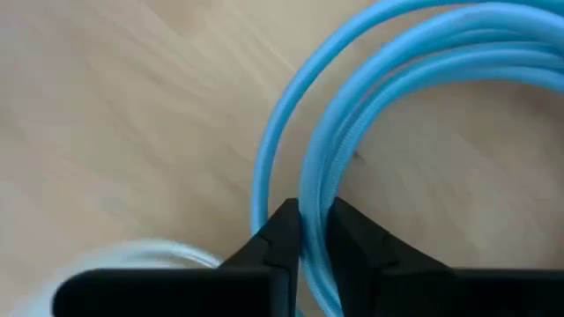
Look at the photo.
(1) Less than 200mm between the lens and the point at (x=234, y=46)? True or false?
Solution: true
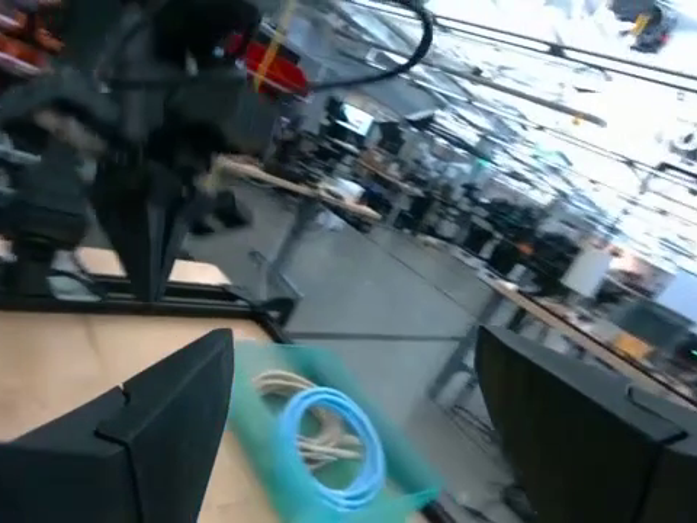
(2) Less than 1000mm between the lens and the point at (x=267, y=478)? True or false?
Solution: true
